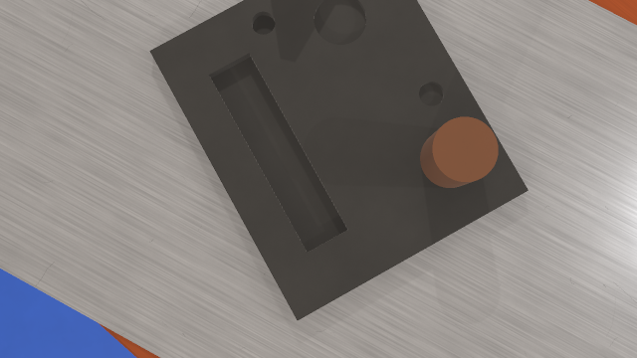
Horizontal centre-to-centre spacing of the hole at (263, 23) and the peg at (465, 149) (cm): 16
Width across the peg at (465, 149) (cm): 4
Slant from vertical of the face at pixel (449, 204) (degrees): 90
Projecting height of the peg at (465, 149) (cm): 5
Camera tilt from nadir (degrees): 5
